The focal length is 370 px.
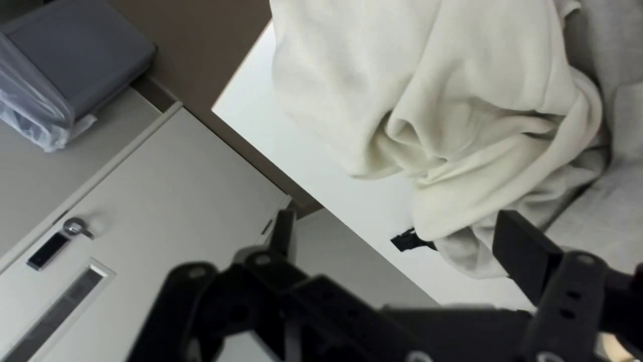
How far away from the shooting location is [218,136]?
244.7 centimetres

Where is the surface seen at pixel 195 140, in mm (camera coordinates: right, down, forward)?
(-807, -266, 2318)

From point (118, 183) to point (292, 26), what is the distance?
6.448 feet

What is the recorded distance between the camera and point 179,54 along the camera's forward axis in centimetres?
208.8

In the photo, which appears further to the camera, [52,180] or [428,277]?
[52,180]

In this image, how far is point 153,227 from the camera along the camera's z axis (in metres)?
2.026

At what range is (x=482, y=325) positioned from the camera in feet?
0.293

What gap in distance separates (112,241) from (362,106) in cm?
197.8

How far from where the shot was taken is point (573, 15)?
288mm

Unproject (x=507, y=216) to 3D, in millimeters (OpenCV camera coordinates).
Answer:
(74, 14, 149)

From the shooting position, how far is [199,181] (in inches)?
88.28

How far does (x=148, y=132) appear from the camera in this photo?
215.9 cm

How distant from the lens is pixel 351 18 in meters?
0.333

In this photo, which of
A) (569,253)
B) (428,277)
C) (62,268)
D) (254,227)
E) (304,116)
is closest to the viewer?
(569,253)

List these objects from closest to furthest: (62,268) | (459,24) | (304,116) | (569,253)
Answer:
(569,253)
(459,24)
(304,116)
(62,268)

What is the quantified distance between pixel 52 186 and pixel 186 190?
637mm

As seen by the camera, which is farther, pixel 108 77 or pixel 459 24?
pixel 108 77

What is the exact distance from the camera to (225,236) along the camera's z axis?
222.8cm

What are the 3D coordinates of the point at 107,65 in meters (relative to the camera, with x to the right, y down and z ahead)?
(-1.119, -0.606, 1.909)

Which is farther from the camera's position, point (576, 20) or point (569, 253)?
point (576, 20)

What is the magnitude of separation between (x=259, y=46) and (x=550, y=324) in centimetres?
52.7

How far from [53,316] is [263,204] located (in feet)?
4.023

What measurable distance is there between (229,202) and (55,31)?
1.236 m
